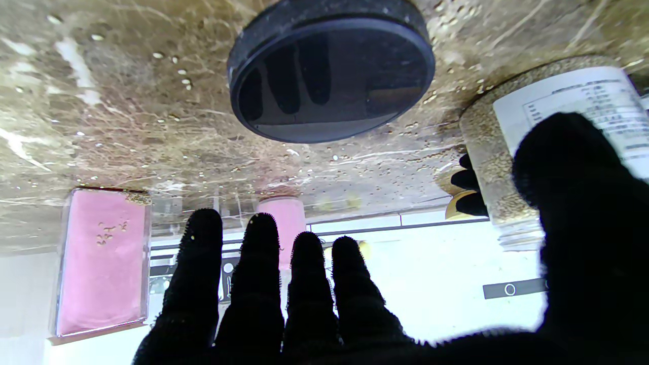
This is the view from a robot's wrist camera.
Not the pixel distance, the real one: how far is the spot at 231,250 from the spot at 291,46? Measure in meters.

0.616

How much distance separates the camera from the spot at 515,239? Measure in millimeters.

155

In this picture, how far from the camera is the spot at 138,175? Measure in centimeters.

20.8

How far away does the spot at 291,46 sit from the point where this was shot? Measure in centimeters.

9.1

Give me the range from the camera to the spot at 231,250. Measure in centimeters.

64.2

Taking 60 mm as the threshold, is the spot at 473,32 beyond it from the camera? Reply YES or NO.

YES

